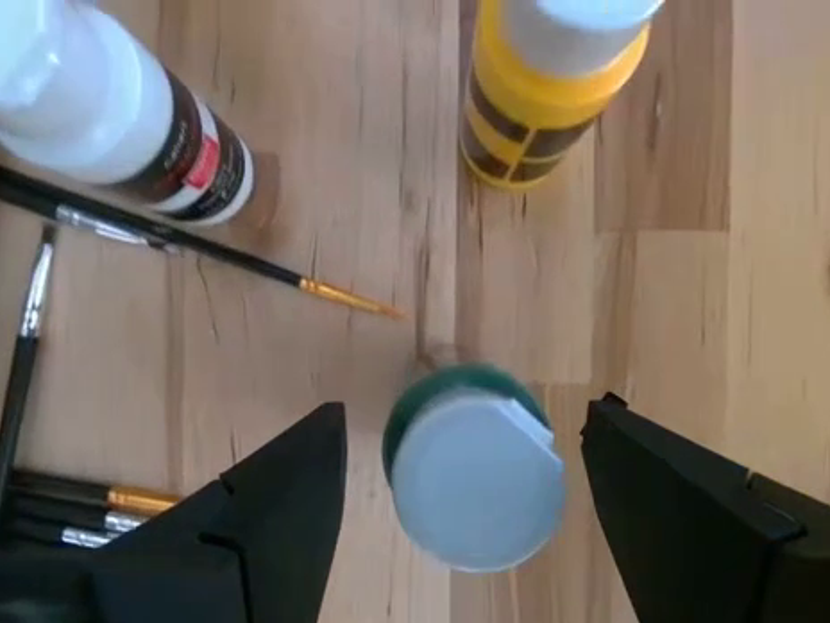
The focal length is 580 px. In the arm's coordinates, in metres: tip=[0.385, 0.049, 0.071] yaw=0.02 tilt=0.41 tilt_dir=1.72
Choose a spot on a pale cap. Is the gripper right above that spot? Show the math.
Pale cap: at (474, 482)
Going straight down, the gripper lands at: (476, 422)
Offset right in the image ≈ 0.000 m
Offset up in the image ≈ -0.009 m
Image right, in the arm's axes = (cos(yaw), sin(yaw)) = (cos(0.02), sin(0.02)) = (1.000, 0.020)
Image up, in the arm's axes = (-sin(yaw), cos(yaw)) = (-0.020, 1.000)
Move = offset right × image right + offset up × image up = 0.000 × (1.000, 0.020) + (-0.009) × (-0.020, 1.000) = (0.000, -0.009) m
New position = tip + move = (0.385, 0.049) + (0.000, -0.009) = (0.385, 0.040) m
Length of the move = √(0.000² + (-0.009)²) = 0.009 m
Lined up (within 0.02 m)? 0.009 < 0.02, so yes
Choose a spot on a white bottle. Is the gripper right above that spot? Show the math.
White bottle: at (88, 108)
Going straight down, the gripper lands at: (476, 422)
Offset right in the image ≈ -0.071 m
Offset up in the image ≈ 0.058 m
Image right, in the arm's axes = (cos(yaw), sin(yaw)) = (cos(0.02), sin(0.02)) = (1.000, 0.020)
Image up, in the arm's axes = (-sin(yaw), cos(yaw)) = (-0.020, 1.000)
Move = offset right × image right + offset up × image up = -0.071 × (1.000, 0.020) + 0.058 × (-0.020, 1.000) = (-0.072, 0.057) m
New position = tip + move = (0.385, 0.049) + (-0.072, 0.057) = (0.313, 0.106) m
Length of the move = √((-0.072)² + 0.057²) = 0.092 m
Lined up (within 0.02 m)? 0.092 ≥ 0.02, so no
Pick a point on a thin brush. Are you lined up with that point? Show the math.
Thin brush: at (195, 253)
Going straight down, the gripper lands at: (476, 422)
Offset right in the image ≈ -0.088 m
Offset up in the image ≈ 0.045 m
Image right, in the arm's axes = (cos(yaw), sin(yaw)) = (cos(0.02), sin(0.02)) = (1.000, 0.020)
Image up, in the arm's axes = (-sin(yaw), cos(yaw)) = (-0.020, 1.000)
Move = offset right × image right + offset up × image up = -0.088 × (1.000, 0.020) + 0.045 × (-0.020, 1.000) = (-0.089, 0.043) m
New position = tip + move = (0.385, 0.049) + (-0.089, 0.043) = (0.296, 0.092) m
Length of the move = √((-0.089)² + 0.043²) = 0.099 m
Lined up (within 0.02 m)? 0.099 ≥ 0.02, so no
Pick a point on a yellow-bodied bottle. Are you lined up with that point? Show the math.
Yellow-bodied bottle: at (542, 97)
Going straight down, the gripper lands at: (476, 422)
Offset right in the image ≈ 0.014 m
Offset up in the image ≈ 0.064 m
Image right, in the arm's axes = (cos(yaw), sin(yaw)) = (cos(0.02), sin(0.02)) = (1.000, 0.020)
Image up, in the arm's axes = (-sin(yaw), cos(yaw)) = (-0.020, 1.000)
Move = offset right × image right + offset up × image up = 0.014 × (1.000, 0.020) + 0.064 × (-0.020, 1.000) = (0.013, 0.064) m
New position = tip + move = (0.385, 0.049) + (0.013, 0.064) = (0.398, 0.113) m
Length of the move = √(0.013² + 0.064²) = 0.065 m
Lined up (within 0.02 m)? 0.065 ≥ 0.02, so no
